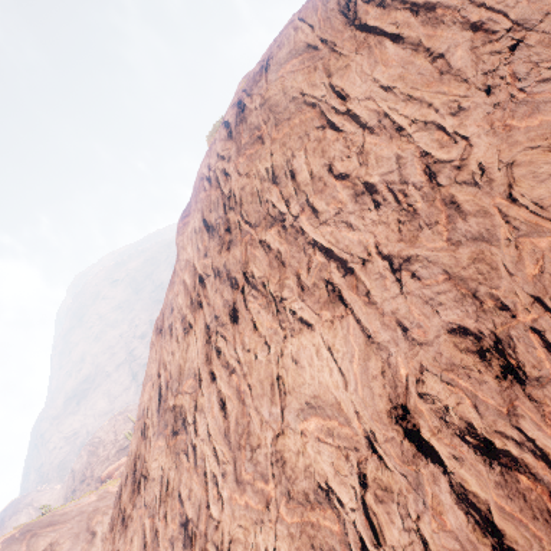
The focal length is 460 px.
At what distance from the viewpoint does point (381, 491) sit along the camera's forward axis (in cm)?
317

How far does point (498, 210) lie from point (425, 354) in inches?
48.0

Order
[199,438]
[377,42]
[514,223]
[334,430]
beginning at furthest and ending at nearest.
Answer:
[199,438] > [377,42] > [334,430] > [514,223]

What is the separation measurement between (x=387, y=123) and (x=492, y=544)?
3.80 meters

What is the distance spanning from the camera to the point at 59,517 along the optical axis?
93.3 feet

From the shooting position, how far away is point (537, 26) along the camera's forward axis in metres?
3.82

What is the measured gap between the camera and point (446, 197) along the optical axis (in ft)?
12.4

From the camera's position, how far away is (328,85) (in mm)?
5518

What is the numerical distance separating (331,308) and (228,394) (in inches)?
77.4

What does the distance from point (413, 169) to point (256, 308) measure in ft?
7.85

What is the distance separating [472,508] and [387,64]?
14.0ft

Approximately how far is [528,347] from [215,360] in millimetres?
4262

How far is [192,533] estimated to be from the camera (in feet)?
17.0

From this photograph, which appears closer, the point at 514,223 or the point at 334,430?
the point at 514,223

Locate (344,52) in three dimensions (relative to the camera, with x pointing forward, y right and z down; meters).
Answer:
(5.47, 0.81, -2.45)

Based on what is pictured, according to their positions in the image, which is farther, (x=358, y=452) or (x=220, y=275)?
(x=220, y=275)

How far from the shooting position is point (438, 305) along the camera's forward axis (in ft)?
11.2

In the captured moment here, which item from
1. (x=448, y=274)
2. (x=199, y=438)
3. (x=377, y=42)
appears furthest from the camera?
(x=199, y=438)

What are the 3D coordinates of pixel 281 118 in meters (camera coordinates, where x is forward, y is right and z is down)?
(6.14, 0.12, -1.91)

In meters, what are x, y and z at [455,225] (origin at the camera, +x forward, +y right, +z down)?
(3.61, 1.45, -0.40)

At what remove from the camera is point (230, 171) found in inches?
280

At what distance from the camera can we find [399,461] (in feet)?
10.3

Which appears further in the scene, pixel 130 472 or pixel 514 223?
pixel 130 472
